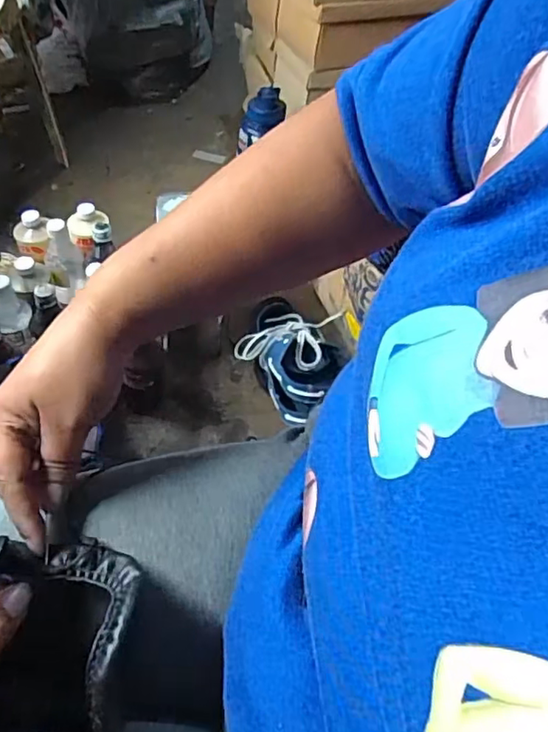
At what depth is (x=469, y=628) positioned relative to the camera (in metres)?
0.163

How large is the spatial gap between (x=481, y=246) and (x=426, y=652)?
0.392 ft

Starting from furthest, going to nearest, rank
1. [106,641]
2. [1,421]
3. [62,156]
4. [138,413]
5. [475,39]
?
[62,156], [138,413], [1,421], [106,641], [475,39]

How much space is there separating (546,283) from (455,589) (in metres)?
0.087

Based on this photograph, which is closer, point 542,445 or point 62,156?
point 542,445

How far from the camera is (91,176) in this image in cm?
125.1

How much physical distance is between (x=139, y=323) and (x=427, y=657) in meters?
0.215

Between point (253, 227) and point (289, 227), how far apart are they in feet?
0.067

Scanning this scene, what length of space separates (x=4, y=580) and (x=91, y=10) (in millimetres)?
1546

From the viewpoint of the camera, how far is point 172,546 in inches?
12.86

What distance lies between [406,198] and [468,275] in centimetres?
13.0

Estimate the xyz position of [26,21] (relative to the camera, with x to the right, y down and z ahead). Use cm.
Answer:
(-45.3, -63.2, 94.7)

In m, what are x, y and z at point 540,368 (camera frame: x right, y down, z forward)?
(0.068, 0.000, 0.167)

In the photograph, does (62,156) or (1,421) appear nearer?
(1,421)

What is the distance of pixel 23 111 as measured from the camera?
4.417 ft

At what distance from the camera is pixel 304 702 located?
0.786ft

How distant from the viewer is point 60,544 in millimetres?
315

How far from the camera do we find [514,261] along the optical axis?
0.176 metres

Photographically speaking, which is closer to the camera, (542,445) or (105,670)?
(542,445)

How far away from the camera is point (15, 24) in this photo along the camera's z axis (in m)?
0.933

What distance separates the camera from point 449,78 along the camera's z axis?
0.249 metres

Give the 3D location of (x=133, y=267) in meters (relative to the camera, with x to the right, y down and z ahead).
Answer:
(-0.080, -0.057, 0.311)

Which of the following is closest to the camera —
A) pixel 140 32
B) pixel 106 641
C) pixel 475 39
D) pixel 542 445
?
pixel 542 445
